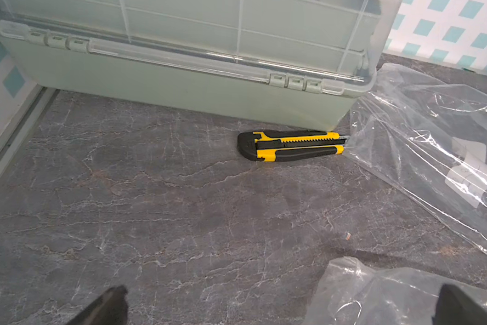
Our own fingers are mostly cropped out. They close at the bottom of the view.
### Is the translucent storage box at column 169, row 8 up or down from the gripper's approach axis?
up

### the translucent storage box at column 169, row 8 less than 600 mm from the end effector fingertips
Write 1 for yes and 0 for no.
1

